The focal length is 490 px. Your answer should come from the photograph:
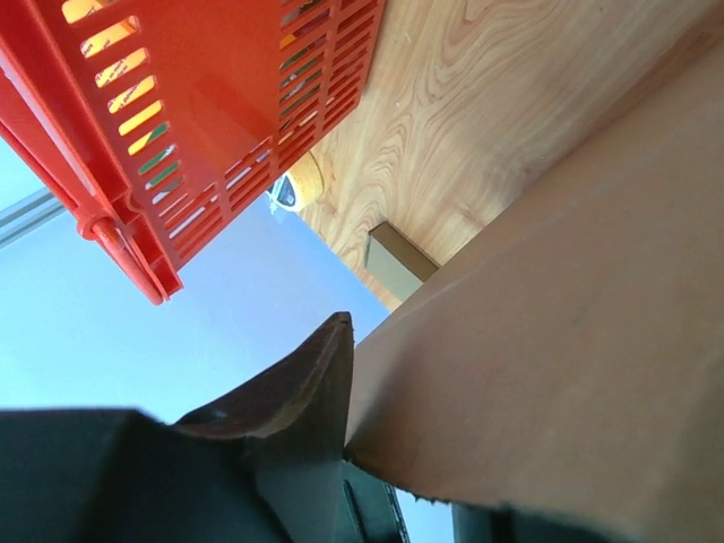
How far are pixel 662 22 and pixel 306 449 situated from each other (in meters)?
0.253

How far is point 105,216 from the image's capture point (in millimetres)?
235

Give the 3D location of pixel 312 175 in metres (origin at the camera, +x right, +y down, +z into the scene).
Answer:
(-0.058, -0.115, 0.587)

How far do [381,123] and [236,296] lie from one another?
1.316 feet

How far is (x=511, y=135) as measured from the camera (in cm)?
33.2

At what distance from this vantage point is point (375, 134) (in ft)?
1.496

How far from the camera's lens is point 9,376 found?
657mm

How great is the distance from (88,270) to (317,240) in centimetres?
32.9

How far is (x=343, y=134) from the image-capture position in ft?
1.630

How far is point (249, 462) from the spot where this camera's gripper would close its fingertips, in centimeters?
10.0

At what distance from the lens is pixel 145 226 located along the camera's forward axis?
27.1 cm

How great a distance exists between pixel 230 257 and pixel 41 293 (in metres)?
0.253

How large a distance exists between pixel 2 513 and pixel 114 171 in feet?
0.704

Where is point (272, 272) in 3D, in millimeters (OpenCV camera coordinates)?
(-137, 1, 760)

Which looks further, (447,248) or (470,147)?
(447,248)

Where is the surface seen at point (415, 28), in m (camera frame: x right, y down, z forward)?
(0.038, -0.170, 0.336)

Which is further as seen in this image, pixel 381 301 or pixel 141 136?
pixel 381 301

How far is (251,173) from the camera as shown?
1.148 feet

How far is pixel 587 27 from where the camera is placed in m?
0.246

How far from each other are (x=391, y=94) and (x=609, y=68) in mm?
189

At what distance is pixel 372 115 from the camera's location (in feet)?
1.444

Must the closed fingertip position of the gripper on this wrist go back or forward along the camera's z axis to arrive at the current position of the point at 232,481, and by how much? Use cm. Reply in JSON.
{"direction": "back", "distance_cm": 9.7}

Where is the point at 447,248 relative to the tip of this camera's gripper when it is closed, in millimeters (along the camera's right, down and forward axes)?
(82, -41, 339)

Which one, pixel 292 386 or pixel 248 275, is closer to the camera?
pixel 292 386

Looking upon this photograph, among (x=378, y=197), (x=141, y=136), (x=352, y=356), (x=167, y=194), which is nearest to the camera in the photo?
(x=352, y=356)

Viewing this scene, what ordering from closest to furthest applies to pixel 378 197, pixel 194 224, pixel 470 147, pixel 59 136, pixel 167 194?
1. pixel 59 136
2. pixel 167 194
3. pixel 194 224
4. pixel 470 147
5. pixel 378 197

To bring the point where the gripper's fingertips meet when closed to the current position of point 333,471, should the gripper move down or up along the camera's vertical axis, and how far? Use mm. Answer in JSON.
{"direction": "down", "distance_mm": 26}
